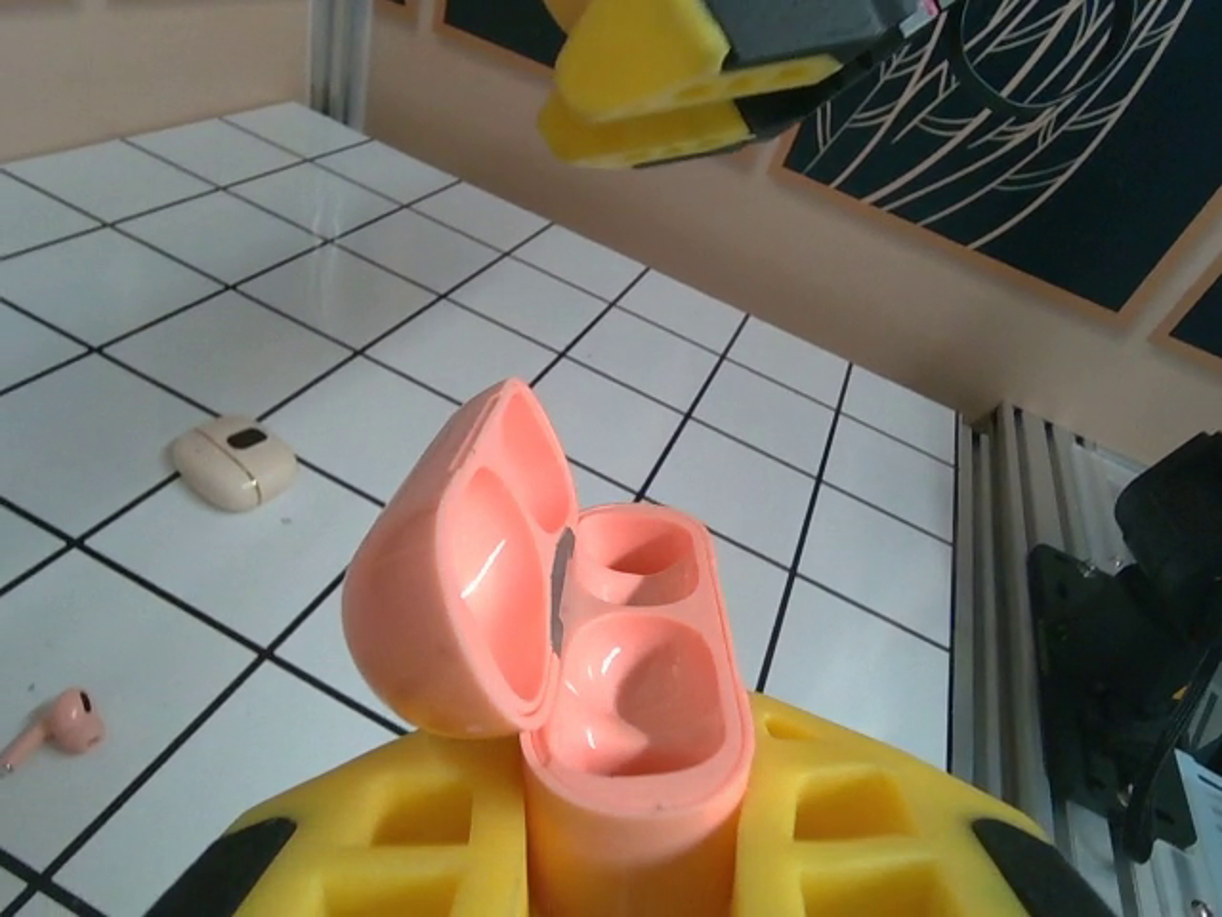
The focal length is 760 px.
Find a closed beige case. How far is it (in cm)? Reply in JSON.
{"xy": [235, 461], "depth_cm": 35.4}
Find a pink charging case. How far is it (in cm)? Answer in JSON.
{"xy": [608, 660], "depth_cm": 7.9}
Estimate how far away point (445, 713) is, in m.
0.06
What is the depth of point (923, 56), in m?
0.59
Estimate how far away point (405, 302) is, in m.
0.54
